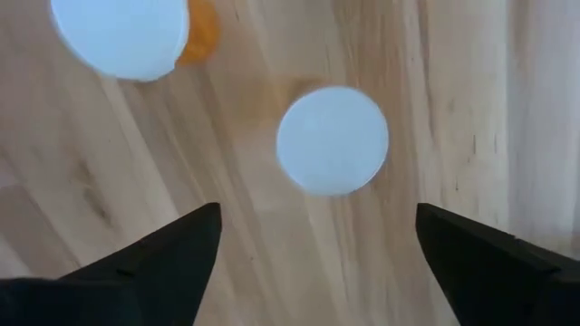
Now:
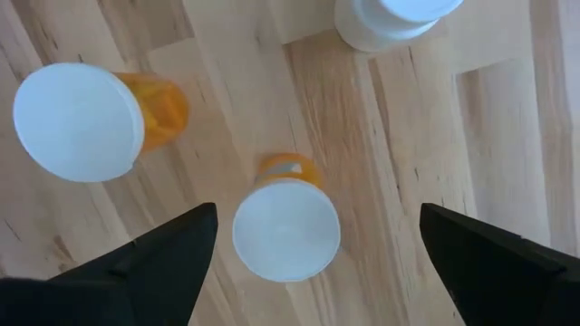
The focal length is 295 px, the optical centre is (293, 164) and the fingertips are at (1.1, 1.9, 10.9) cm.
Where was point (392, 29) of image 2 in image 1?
out of view
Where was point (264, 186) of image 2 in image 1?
[309, 93]
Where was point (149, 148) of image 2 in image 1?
[183, 60]
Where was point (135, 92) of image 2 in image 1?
out of view
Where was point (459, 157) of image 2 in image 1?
[497, 92]
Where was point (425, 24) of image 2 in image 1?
out of view
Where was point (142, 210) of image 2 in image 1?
[168, 135]
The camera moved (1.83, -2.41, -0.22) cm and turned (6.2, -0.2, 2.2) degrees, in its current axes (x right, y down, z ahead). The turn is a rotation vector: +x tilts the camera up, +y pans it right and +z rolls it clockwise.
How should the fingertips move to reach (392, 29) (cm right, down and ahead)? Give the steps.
Match in image 1: out of view, so can't triangulate
Estimated depth ~ 10.6 cm
Right of the camera = (x - centre x) * depth / focal length = (392 - 293) * 10.6 / 295 = 3.6 cm
Down from the camera = (y - centre y) * depth / focal length = (29 - 164) * 10.6 / 295 = -4.9 cm
Offset = (right, down, depth) - fingertips = (3.6, -4.9, 10.6) - (1.1, 1.9, 10.9) = (2.5, -6.8, -0.3) cm
Would closing now pinch that exact spot? no
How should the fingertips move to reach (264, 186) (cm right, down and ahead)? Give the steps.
Match in image 1: (309, 93)
Lens distortion: small
Corrected for the turn = (309, 93) rotated by (-6.2, 0.2, -2.2) degrees = (308, 125)
Shift in y = 125 - 186 = -61 px
Pixels from centre = 125 - 164 = -39 px
Depth = (focal length * move down - pixels from centre * move ahead) / shift = (295 * (-2.41) - (-39) * (-0.22)) / (-61) = (-710.95 - 8.58) / (-61) = -719.53 / (-61) = 11.8 cm
Right of the camera = (x - centre x) * depth / focal length = (264 - 293) * 11.8 / 295 = -1.2 cm
Down from the camera = (y - centre y) * depth / focal length = (186 - 164) * 11.8 / 295 = 0.9 cm
Offset = (right, down, depth) - fingertips = (-1.2, 0.9, 11.8) - (1.1, 1.9, 10.9) = (-2.3, -1.0, 0.9) cm
Would closing now pinch that exact spot? maybe
